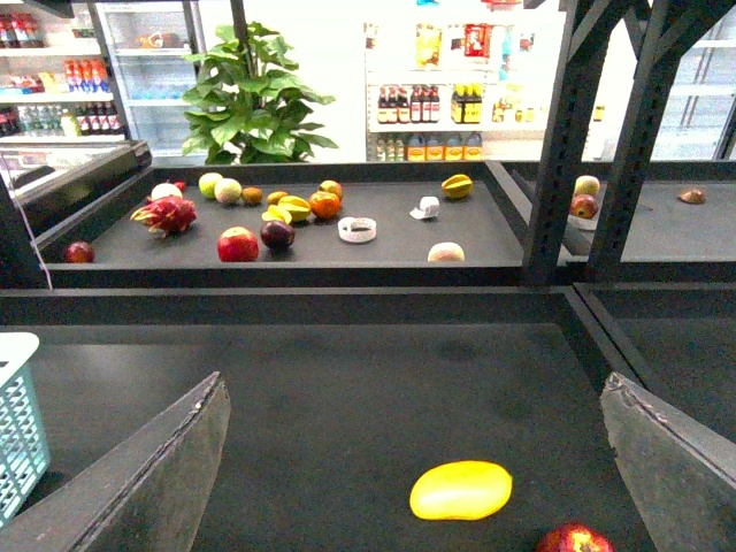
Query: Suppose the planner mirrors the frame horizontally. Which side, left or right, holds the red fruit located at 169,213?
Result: Right.
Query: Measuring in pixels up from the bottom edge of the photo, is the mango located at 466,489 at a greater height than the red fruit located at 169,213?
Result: No.
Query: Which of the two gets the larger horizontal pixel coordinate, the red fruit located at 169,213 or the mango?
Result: The mango.
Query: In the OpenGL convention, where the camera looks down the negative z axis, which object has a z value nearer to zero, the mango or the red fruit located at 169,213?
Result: The mango.
